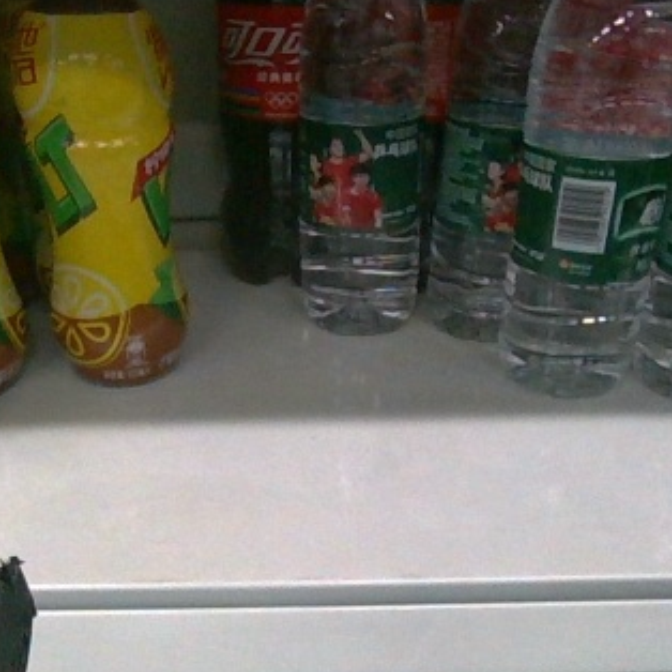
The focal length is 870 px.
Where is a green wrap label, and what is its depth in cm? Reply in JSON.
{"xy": [589, 221], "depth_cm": 36.3}
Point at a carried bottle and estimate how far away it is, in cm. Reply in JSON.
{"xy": [613, 54], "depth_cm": 33.8}
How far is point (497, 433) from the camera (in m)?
0.39
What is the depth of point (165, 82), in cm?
36.2
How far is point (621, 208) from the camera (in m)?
0.36
